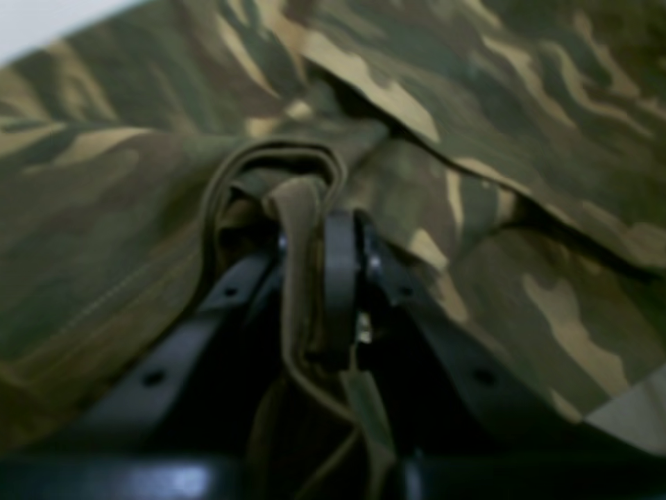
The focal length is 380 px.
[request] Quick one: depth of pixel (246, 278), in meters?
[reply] 0.089 m
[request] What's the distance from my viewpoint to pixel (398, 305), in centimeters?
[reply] 8.0 cm
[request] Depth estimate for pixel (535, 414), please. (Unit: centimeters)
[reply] 5.6 cm
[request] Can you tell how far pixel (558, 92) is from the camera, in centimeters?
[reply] 16.4 cm
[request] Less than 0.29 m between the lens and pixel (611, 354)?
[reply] yes
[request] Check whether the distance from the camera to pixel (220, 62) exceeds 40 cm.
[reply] no
